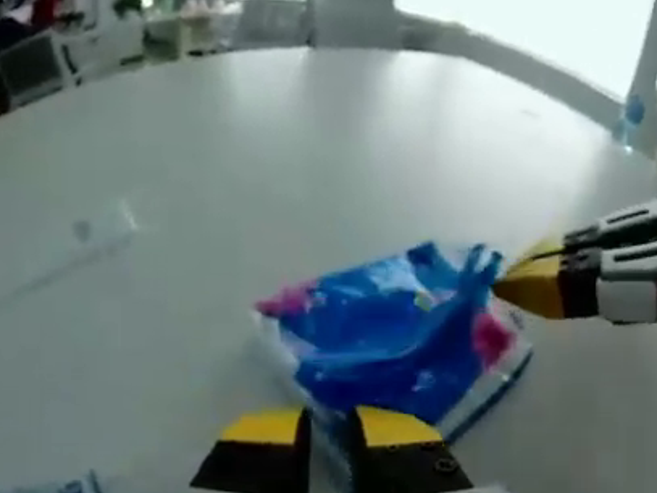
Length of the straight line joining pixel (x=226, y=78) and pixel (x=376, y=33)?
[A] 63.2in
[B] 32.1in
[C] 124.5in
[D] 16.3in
[B] 32.1in
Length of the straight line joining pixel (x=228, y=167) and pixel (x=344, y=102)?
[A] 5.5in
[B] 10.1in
[B] 10.1in
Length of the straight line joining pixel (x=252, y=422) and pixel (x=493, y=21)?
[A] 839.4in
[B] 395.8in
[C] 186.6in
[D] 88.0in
[D] 88.0in
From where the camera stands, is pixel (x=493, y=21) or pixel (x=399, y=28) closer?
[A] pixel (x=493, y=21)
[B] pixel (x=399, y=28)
[B] pixel (x=399, y=28)
